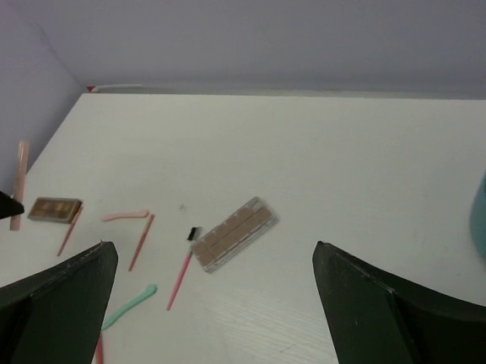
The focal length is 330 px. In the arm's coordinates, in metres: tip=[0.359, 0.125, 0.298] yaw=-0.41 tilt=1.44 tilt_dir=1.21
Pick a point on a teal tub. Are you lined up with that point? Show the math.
Teal tub: at (479, 214)
Going straight down, the gripper lands at: (311, 349)
Gap right in the image ~ 0.197 m
Gap up in the image ~ 0.112 m
Image right, in the arm's axes = (cos(yaw), sin(yaw)) = (cos(-0.41), sin(-0.41)) = (0.917, -0.399)
Image up, in the arm's axes = (-sin(yaw), cos(yaw)) = (0.399, 0.917)
Move = gap right * image right + gap up * image up = 0.197 * (0.917, -0.399) + 0.112 * (0.399, 0.917) = (0.225, 0.024) m
Goal = tip + move = (0.359, 0.125) + (0.225, 0.024) = (0.584, 0.149) m
Length of the move = sqrt(0.225**2 + 0.024**2) = 0.226 m
Lined up (within 0.02 m)? 0.226 >= 0.02, so no
